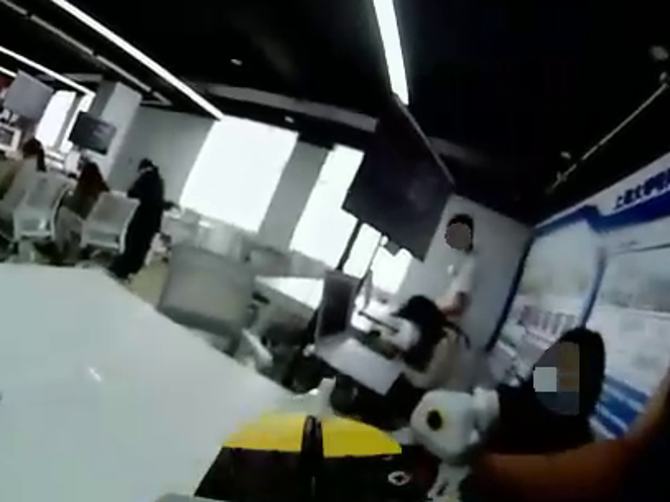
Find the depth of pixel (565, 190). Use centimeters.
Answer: 337.7
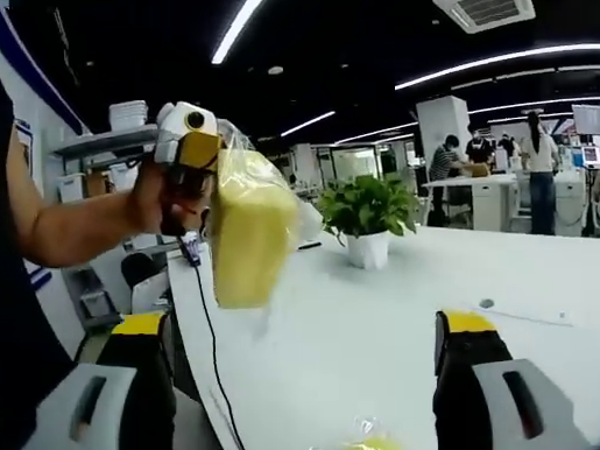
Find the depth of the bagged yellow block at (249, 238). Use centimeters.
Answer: 11.5
